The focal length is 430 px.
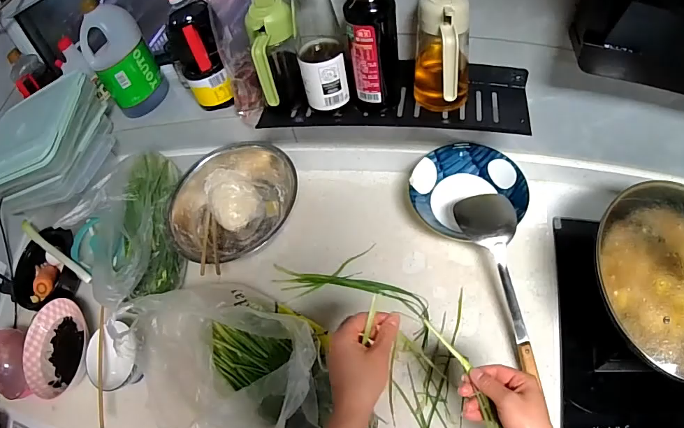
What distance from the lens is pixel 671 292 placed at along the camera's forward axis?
1.449 feet

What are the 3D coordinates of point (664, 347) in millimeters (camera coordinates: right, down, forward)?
(409, 158, 416)

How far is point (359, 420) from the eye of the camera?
38.5cm

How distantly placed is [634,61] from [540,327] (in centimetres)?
47.0

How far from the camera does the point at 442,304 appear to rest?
2.251 ft

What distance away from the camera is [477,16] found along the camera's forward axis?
1.751ft

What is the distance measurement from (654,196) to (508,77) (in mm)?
293

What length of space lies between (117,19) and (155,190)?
13.89 inches

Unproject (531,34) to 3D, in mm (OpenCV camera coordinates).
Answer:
(252, -266, 531)

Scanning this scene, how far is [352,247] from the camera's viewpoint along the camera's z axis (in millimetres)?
774

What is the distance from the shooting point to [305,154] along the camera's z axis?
864 mm

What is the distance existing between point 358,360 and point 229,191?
0.496 meters

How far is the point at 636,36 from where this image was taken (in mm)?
537

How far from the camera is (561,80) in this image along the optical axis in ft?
1.921

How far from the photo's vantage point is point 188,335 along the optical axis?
0.641 metres

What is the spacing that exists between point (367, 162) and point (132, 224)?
0.478m

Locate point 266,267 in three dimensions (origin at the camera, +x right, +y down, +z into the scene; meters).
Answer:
(-0.140, 0.095, 0.780)
